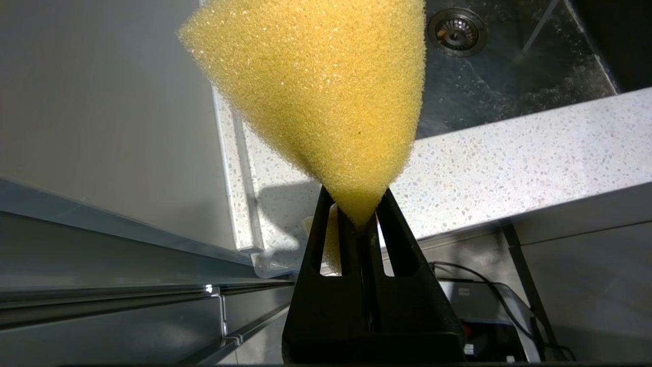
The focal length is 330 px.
In the depth comparison of the surface at 560,314 and the surface at 562,40, the closer one is the surface at 562,40.
The surface at 619,47 sits 0.59 m from the camera.
In this image, the depth of the surface at 456,146 is roughly 0.33 m.
The distance from the camera to the surface at 599,292 is 0.76 m.
The camera is separated from the surface at 623,158 by 0.32 m.
Between the surface at 456,146 and the surface at 623,158, the distance is 0.16 m.
The camera's distance to the surface at 631,293 comes out to 0.68 m.
